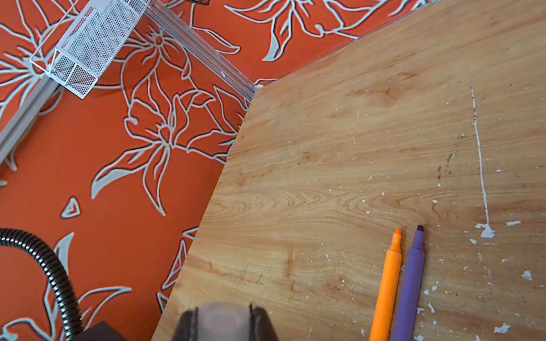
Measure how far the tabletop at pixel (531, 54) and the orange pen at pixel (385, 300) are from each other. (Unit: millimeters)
294

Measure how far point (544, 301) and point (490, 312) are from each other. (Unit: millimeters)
37

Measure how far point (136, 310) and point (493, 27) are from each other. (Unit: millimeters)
763

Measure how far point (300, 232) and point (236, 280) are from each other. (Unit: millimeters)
141

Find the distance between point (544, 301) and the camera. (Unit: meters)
0.294

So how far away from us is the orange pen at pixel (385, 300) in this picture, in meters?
0.365

